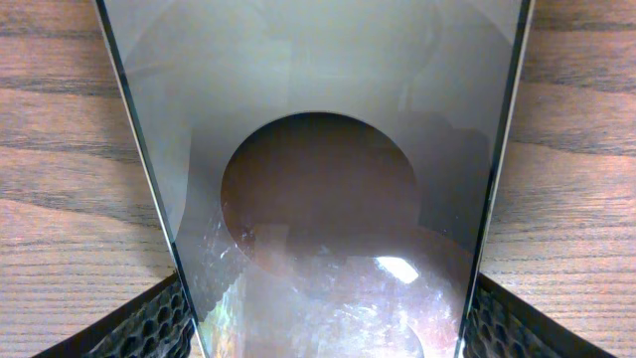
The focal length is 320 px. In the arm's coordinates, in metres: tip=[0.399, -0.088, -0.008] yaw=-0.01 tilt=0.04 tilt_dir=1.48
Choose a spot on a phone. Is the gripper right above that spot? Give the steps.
Phone: at (319, 108)
Going straight down, the gripper lands at: (317, 293)
Error right in the picture ≈ 0.000 m
Error up in the picture ≈ 0.055 m
Picture right, in the arm's axes = (cos(yaw), sin(yaw)) = (cos(-0.01), sin(-0.01)) = (1.000, -0.010)
Picture up, in the arm's axes = (-sin(yaw), cos(yaw)) = (0.010, 1.000)
Move = error right * picture right + error up * picture up = 0.000 * (1.000, -0.010) + 0.055 * (0.010, 1.000) = (0.001, 0.055) m
Target = tip + move = (0.399, -0.088) + (0.001, 0.055) = (0.400, -0.033) m
Distance to move = sqrt(0.001^2 + 0.055^2) = 0.055 m
Lined up (within 0.02 m)? 0.055 >= 0.02, so no
